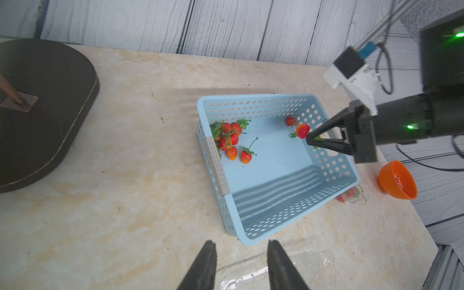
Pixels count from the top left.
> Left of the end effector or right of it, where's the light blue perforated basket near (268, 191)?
Right
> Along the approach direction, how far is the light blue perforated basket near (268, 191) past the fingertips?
0.193 metres
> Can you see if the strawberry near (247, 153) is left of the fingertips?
No
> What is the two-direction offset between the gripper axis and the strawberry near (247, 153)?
Right by 0.023 metres / down by 0.059 metres
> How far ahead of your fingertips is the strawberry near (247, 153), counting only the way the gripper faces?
0.217 metres
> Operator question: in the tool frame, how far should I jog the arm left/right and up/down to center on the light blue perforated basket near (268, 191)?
Right by 0.065 metres / down by 0.127 metres
